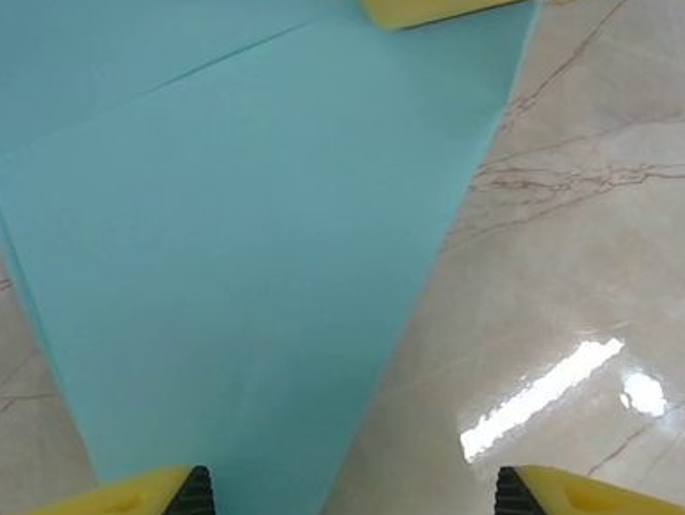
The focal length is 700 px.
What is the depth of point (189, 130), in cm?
10.9
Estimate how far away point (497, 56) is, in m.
0.118
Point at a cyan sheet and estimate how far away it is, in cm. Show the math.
Location: (217, 171)
Edge pixels: (0, 245), (530, 5)
Size in pixels = √((530 − 0)² + (245 − 5)²) = 582 px
Physical size ≈ 9.4 cm
Distance from the camera = focal length × physical size ÷ size in pixels = 700 × 9.4 ÷ 582 = 11.3 cm
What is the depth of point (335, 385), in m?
0.115
